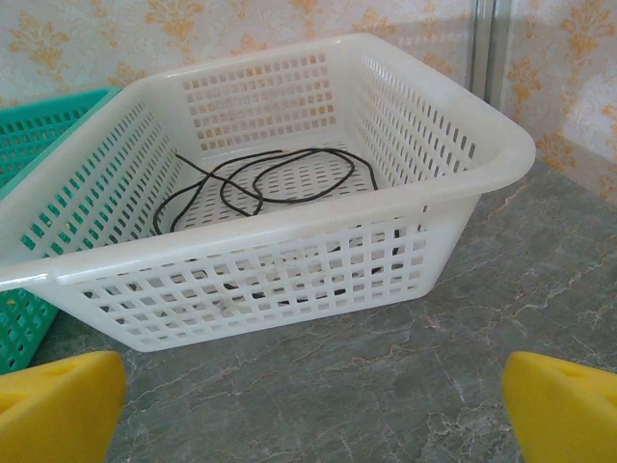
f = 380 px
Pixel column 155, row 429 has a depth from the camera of 19.6 centimetres.
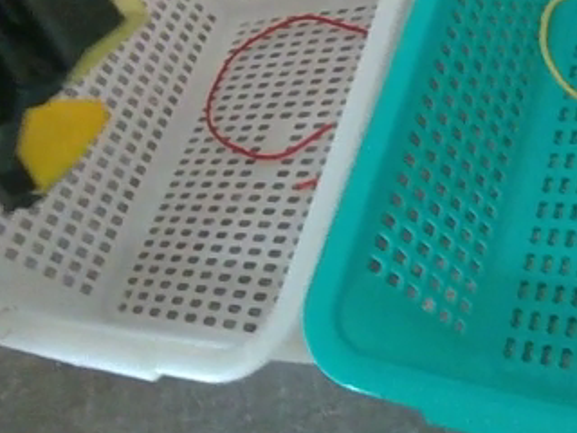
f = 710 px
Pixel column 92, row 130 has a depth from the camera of 40.6 centimetres.
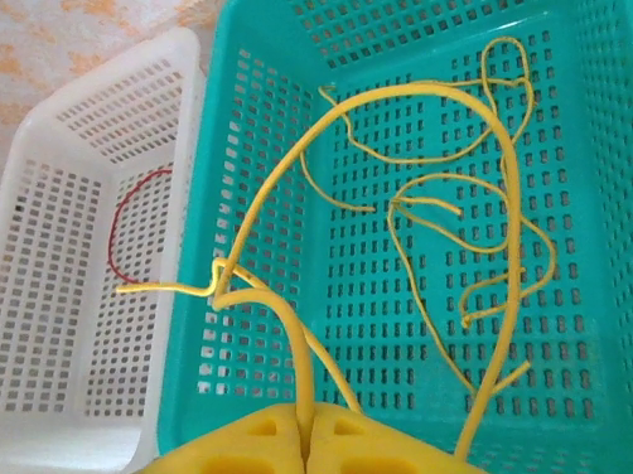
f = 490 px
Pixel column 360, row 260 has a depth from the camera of 36.0 centimetres.
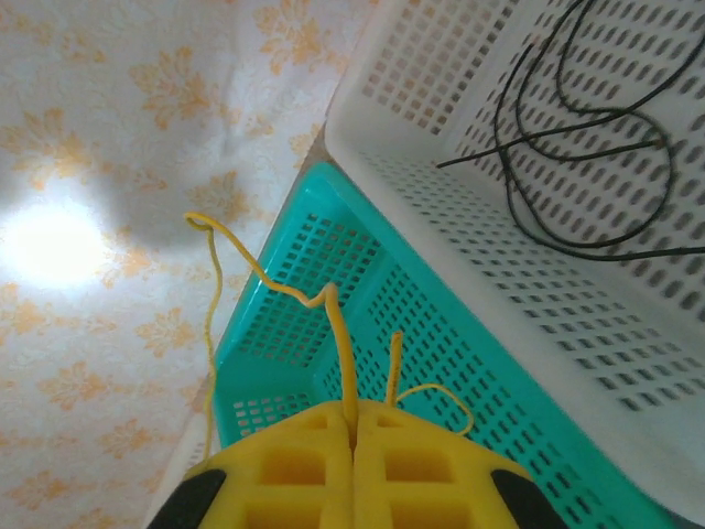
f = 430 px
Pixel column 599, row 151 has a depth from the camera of 27.1 centimetres.
